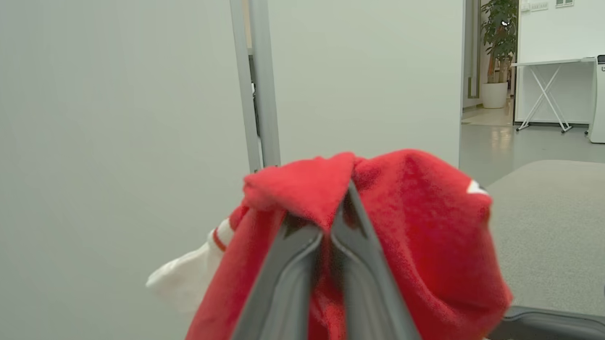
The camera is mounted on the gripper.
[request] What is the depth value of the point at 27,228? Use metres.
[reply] approximately 0.48 m
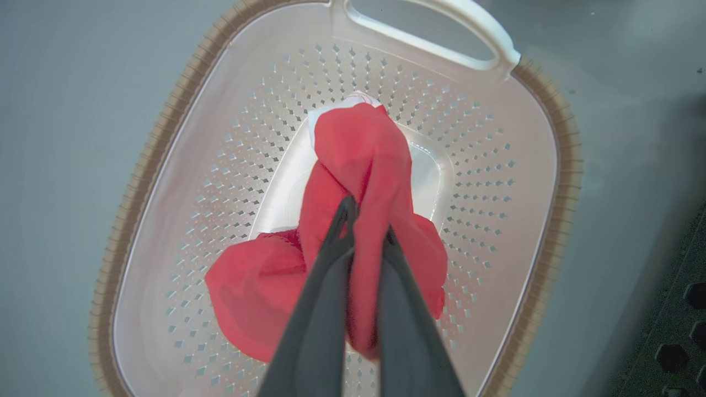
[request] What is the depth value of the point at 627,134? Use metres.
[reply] approximately 0.28 m
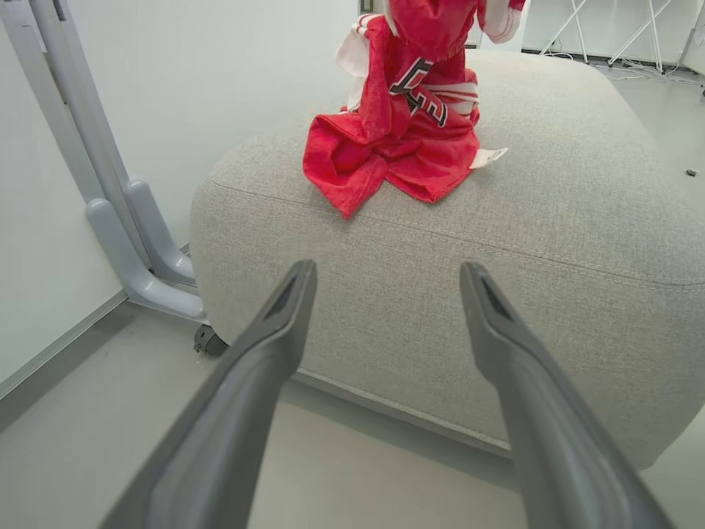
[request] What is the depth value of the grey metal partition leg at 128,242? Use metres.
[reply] approximately 0.57 m
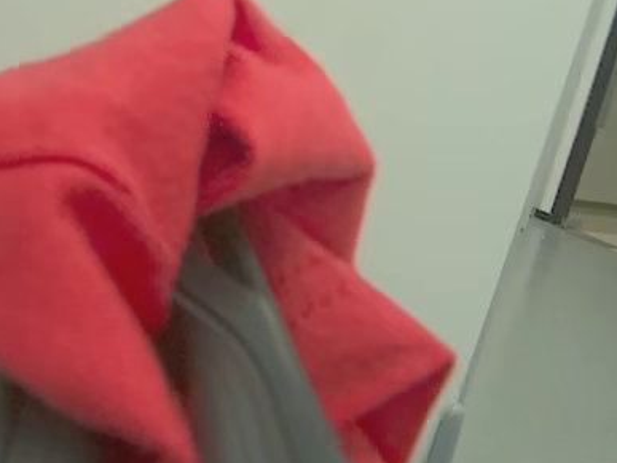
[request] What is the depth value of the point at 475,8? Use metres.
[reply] approximately 0.85 m
